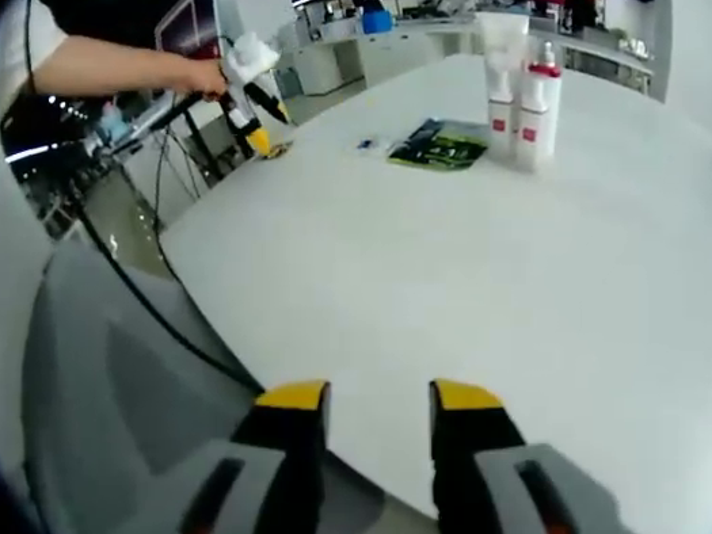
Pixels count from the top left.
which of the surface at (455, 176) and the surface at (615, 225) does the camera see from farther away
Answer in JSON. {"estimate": "surface at (455, 176)"}
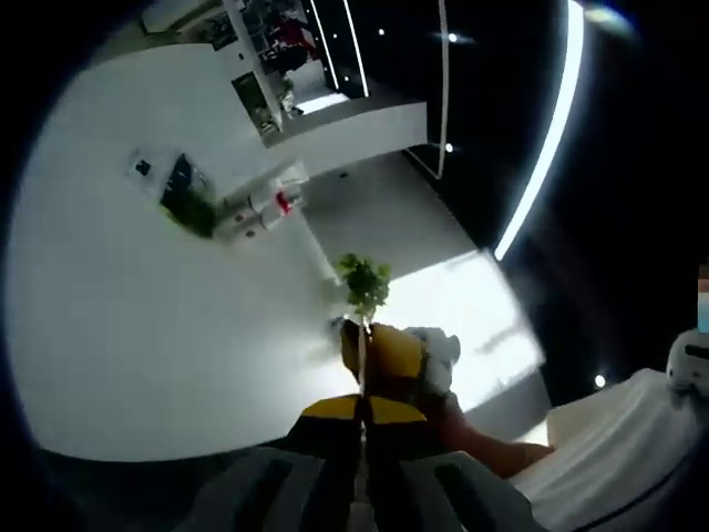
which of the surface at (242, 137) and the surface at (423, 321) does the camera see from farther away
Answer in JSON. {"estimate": "surface at (423, 321)"}
